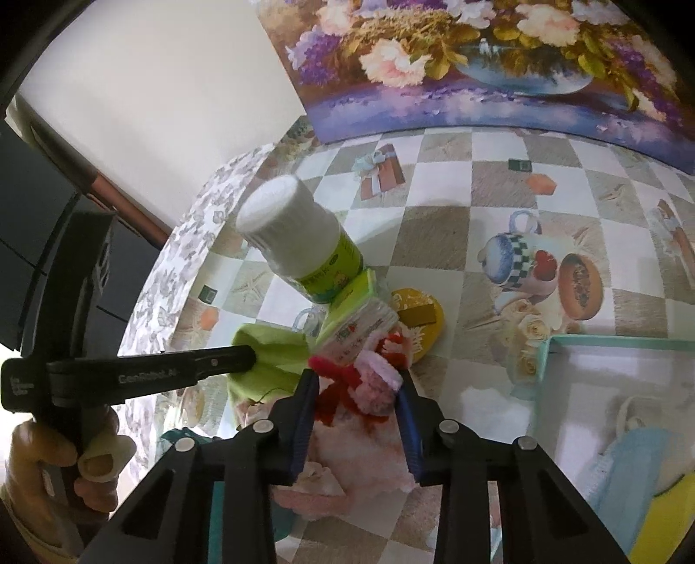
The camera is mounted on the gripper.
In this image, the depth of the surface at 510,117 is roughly 21 cm.
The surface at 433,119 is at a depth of 26 cm.
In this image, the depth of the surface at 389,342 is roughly 13 cm.
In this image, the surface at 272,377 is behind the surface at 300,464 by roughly 11 cm.
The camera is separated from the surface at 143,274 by 110 cm.
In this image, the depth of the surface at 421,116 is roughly 27 cm.
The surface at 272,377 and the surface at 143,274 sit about 142 cm from each other.
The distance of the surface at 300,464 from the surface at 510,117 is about 37 cm.
